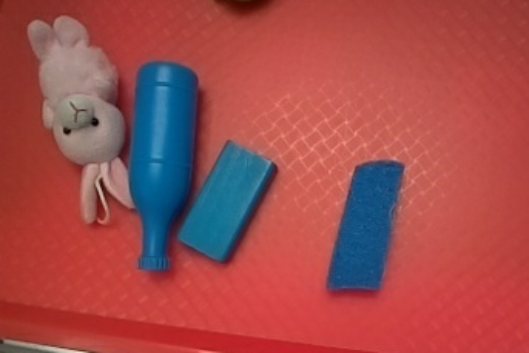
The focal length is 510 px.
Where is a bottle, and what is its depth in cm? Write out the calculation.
Pixel: (164, 158)
Edge pixels: (153, 272), (169, 63)
Size in pixels = sqrt((169 - 153)^2 + (272 - 63)^2) = 210 px
True size: about 11.4 cm
Distance = focal length * true size / size in pixels = 510 * 11.4 / 210 = 27.7 cm
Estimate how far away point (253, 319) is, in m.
0.284
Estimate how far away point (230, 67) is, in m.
0.298
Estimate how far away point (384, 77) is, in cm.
29.6
